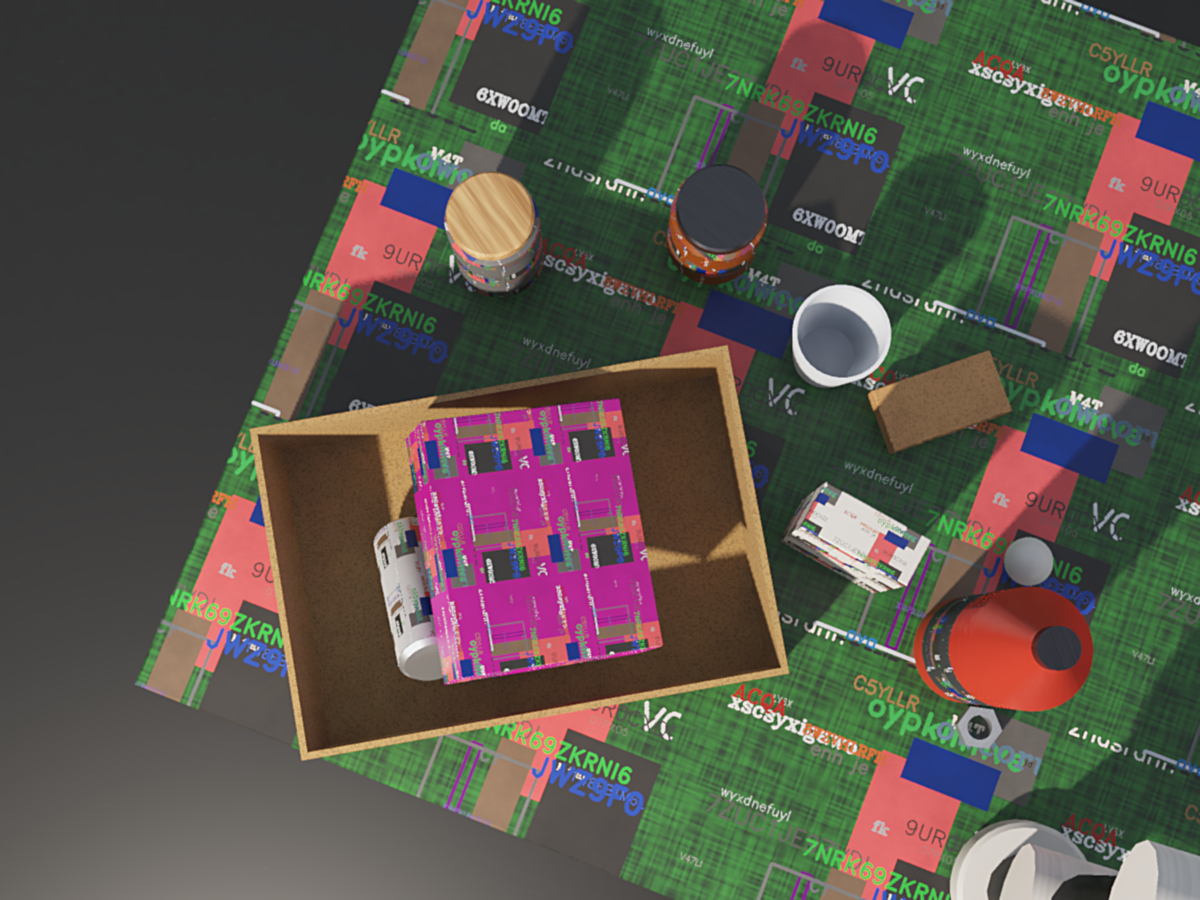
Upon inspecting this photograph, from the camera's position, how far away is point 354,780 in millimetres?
2211

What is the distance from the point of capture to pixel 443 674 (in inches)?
54.73

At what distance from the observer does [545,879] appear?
219.8cm

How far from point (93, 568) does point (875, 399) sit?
1134mm

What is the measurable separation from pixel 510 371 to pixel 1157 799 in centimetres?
64.8

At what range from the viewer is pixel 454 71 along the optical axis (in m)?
1.578

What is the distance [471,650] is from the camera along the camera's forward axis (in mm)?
1337

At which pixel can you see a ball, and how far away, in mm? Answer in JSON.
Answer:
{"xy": [1028, 561], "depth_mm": 1490}

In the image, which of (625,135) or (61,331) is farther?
(61,331)

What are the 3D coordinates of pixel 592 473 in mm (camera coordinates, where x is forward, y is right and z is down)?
(1390, -6, 18)

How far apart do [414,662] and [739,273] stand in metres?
0.430

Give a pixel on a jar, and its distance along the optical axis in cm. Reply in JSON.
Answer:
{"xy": [495, 234], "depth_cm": 140.6}

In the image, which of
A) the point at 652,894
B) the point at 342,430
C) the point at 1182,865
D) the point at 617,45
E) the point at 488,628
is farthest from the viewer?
the point at 652,894

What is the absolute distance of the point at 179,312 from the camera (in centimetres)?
227.7

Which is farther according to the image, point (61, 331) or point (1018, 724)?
point (61, 331)

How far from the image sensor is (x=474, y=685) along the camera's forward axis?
1.515 m

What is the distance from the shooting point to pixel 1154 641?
1.522 m

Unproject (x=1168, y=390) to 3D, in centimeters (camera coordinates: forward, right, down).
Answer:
(154.6, 48.4, -5.1)

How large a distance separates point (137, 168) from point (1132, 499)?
134.5cm
